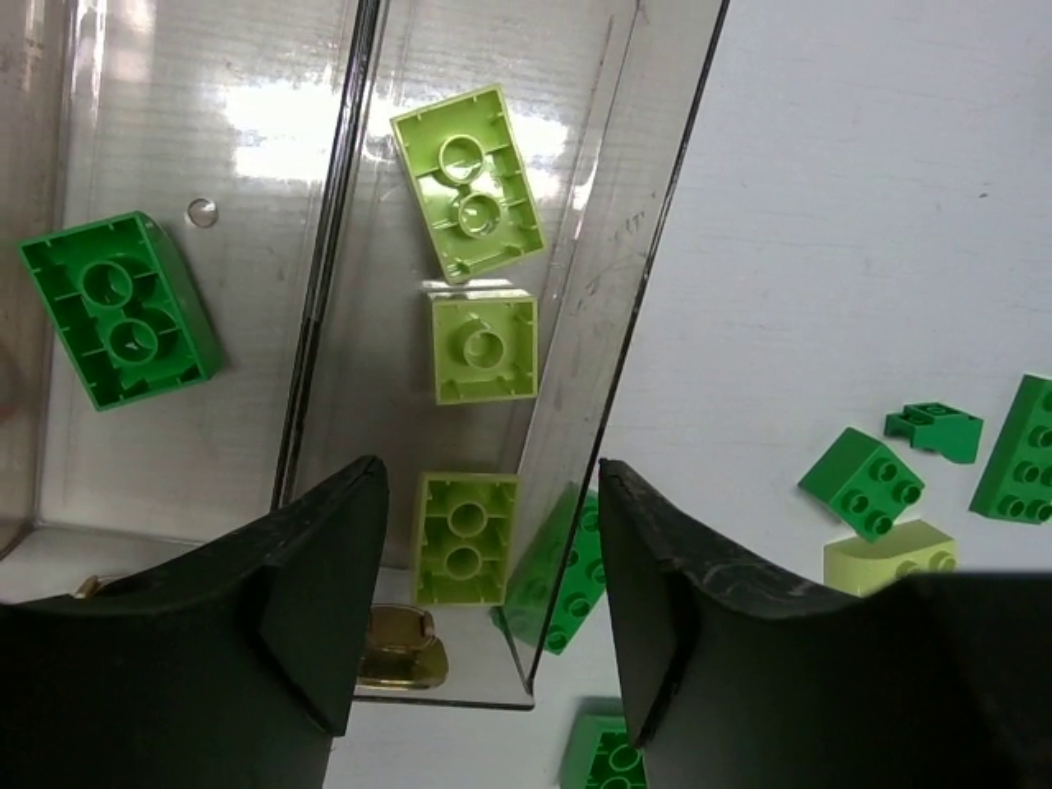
distance from camera to the green brick at pixel (110, 278)?
a. 10 centimeters b. 17 centimeters
b. 17 centimeters
To grasp the dark green lego at pixel (860, 477), what opening width is needed?
a. 4 centimeters b. 8 centimeters c. 16 centimeters
a. 4 centimeters
From this vantage point, how far off is the dark green lego at pixel (860, 477)?
a. 24 centimeters b. 12 centimeters
a. 24 centimeters
